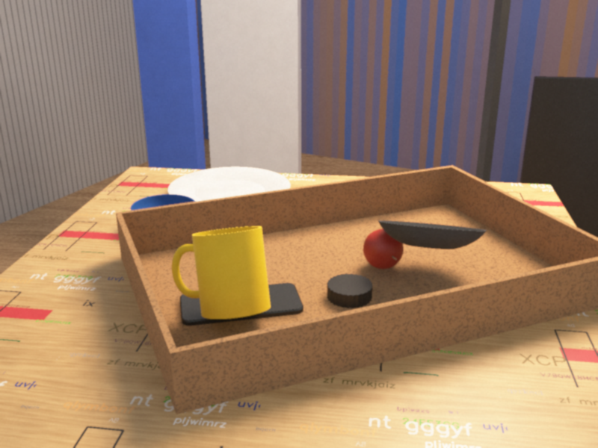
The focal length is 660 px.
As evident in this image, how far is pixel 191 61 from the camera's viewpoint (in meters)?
2.321

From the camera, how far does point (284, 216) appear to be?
109.3cm

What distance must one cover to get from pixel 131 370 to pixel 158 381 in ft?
0.136

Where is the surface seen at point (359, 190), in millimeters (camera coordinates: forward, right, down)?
(1129, 104, -59)

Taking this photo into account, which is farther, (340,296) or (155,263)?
(155,263)

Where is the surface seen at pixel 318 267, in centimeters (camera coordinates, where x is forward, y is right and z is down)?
(97.7, 3.0, 6.5)

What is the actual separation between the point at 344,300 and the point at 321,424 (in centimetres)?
23.0

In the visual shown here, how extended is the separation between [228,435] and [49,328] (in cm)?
31.6

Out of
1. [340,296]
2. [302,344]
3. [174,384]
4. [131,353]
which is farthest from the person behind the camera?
[340,296]

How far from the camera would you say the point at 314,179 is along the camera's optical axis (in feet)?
4.438

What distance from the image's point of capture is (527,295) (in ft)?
2.658

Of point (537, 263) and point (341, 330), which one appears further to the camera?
point (537, 263)

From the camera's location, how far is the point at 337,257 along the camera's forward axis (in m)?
1.010

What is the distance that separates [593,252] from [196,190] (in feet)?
2.378

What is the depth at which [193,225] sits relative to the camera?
3.402 feet

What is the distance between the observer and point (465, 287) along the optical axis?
0.770m

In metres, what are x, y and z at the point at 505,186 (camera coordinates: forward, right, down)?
(1.311, 0.413, -0.075)

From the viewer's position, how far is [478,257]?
1008 millimetres

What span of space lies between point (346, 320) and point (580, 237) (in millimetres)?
406

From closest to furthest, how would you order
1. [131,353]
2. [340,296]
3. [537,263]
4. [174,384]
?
[174,384], [131,353], [340,296], [537,263]

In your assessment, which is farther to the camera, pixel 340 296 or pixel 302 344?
pixel 340 296

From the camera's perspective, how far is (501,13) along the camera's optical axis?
8.003 ft

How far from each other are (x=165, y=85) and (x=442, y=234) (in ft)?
5.662
